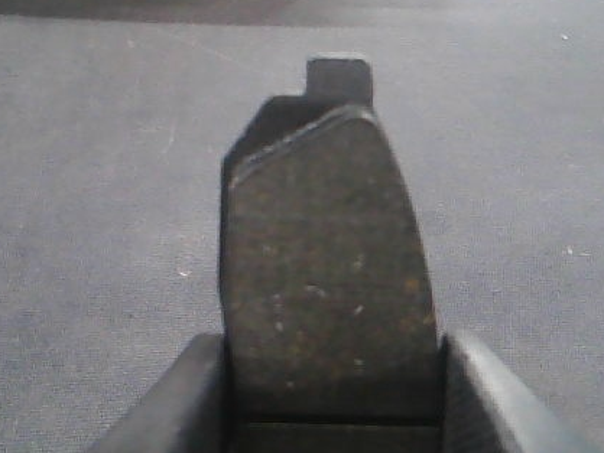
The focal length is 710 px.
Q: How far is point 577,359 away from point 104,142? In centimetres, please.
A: ~41.4 centimetres
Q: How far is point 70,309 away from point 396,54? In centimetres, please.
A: ~48.1 centimetres
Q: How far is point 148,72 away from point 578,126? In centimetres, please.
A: ~42.7 centimetres
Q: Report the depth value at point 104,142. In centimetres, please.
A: Roughly 61.9 centimetres from the viewpoint.
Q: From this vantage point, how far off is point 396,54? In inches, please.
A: The camera is 31.0 inches from point 396,54.
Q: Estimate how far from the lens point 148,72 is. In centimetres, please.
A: Looks like 72.5 centimetres.
